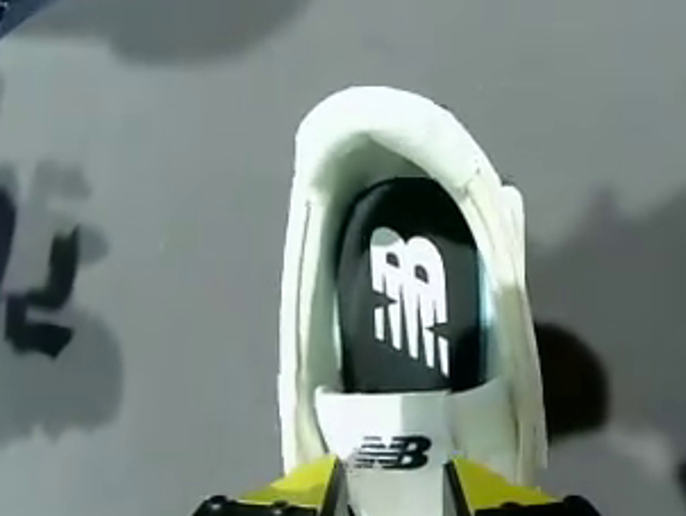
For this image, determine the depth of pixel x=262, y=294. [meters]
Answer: 0.248m
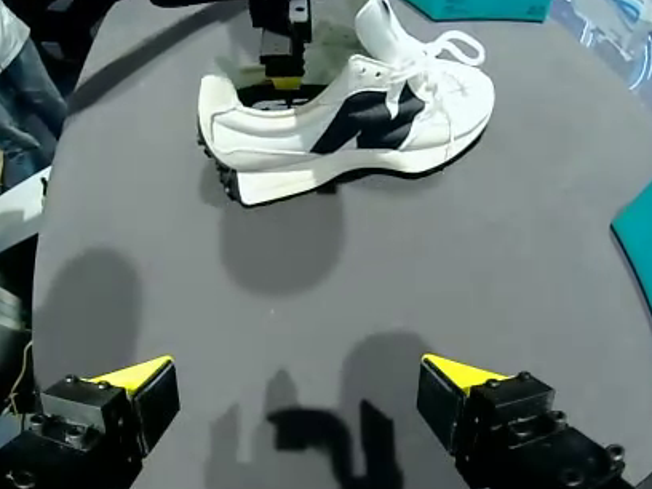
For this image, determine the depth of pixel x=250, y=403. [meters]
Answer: 0.220m
